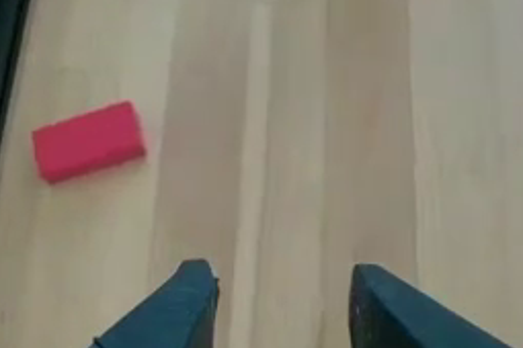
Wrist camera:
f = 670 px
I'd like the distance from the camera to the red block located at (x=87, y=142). Its depth is about 14.9 inches.
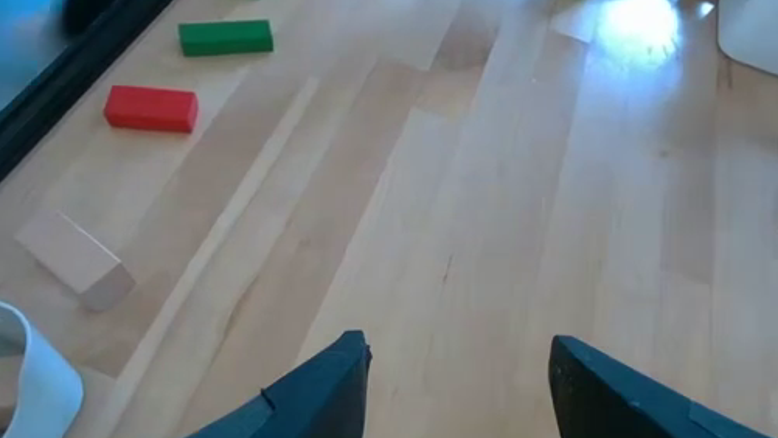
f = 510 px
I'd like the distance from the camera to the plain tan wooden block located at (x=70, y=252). Its depth is about 12.0 inches.
